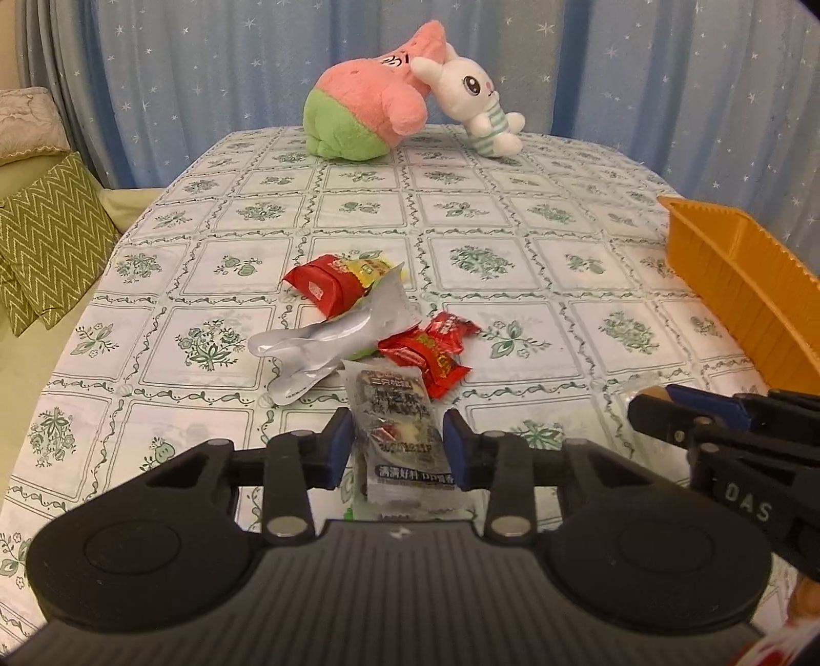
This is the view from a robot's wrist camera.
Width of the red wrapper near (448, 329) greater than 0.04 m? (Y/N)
N.
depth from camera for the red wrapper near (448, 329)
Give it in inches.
It's roughly 8.7 in from the lens.
